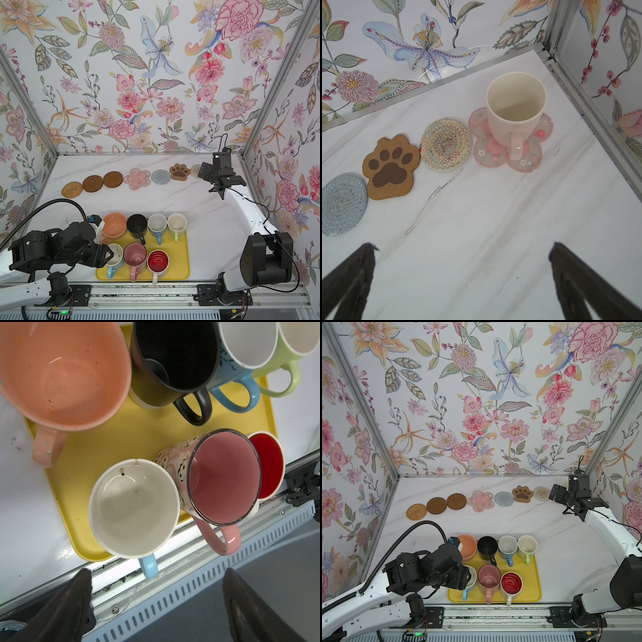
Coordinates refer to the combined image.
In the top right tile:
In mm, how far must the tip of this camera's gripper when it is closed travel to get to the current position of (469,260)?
206

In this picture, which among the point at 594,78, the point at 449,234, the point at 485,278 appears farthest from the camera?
the point at 594,78

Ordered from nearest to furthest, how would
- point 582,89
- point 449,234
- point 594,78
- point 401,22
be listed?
point 449,234 → point 401,22 → point 594,78 → point 582,89

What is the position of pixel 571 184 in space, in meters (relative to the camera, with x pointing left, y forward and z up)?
(-0.140, 0.309, -0.036)

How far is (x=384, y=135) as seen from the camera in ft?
1.179

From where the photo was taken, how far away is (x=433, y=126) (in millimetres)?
356

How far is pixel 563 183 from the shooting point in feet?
1.017

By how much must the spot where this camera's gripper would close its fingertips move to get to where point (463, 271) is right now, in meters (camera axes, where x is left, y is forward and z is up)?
(0.016, 0.177, -0.109)

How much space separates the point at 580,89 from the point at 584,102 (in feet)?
0.116

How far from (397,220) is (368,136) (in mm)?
186

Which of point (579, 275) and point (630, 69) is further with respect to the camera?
point (630, 69)

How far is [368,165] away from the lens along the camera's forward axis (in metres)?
0.332

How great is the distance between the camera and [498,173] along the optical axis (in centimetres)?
32.0

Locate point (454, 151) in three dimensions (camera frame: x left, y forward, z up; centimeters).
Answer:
(5.4, 33.3, 1.6)

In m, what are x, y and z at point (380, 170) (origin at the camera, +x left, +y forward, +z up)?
(0.198, 0.327, -0.019)

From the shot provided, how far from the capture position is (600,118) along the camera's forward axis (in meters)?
0.399

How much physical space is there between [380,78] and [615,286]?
21.01 inches

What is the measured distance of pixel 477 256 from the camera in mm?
279

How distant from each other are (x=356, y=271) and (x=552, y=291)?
0.876 feet

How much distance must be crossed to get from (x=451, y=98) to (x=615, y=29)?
30.7 centimetres

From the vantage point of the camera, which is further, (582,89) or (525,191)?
(582,89)

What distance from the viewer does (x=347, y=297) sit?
2.86 inches

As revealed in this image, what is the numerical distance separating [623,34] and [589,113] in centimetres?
12.7

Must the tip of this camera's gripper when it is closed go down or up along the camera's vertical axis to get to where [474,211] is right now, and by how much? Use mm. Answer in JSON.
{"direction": "down", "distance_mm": 33}

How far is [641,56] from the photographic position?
29.7 centimetres

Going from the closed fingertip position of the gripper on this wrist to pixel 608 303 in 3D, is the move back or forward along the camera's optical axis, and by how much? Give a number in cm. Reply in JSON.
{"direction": "back", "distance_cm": 2.9}

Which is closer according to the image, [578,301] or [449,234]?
[578,301]
